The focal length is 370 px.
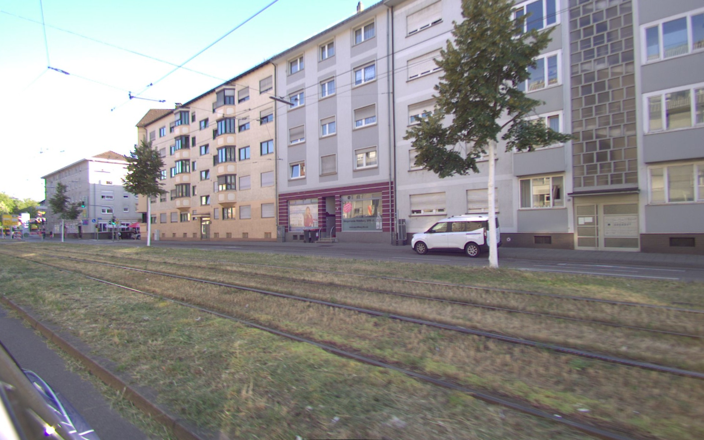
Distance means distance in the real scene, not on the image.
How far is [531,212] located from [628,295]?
1248cm

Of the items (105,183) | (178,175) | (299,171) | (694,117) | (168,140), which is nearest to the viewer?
(694,117)

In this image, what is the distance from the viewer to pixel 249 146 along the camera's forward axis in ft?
114

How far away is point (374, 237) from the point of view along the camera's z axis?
2470cm

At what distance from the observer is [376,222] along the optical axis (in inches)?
978

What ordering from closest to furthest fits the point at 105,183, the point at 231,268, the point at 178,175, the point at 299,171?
the point at 231,268
the point at 299,171
the point at 178,175
the point at 105,183

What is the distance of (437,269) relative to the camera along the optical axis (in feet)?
35.1

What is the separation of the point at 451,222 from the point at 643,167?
7.89 metres

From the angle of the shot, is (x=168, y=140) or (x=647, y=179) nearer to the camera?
(x=647, y=179)

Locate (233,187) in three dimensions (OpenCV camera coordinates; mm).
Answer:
(-11199, -3011, 36287)

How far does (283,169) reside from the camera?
3118 cm

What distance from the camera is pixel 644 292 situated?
21.3ft

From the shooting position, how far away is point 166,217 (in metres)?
47.0

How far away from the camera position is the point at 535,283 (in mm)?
7737

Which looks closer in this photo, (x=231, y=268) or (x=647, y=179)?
(x=231, y=268)

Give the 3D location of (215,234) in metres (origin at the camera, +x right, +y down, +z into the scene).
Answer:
(-13.92, 1.60, 38.81)

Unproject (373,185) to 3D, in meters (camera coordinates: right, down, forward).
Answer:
(1.84, -2.17, 24.68)

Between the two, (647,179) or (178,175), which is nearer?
(647,179)

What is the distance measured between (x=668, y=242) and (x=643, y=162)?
3.25 m

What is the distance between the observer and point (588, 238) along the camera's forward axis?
16.4 m

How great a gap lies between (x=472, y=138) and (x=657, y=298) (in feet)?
18.4

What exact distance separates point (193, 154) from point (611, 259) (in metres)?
40.5

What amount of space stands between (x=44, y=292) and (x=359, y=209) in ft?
73.1
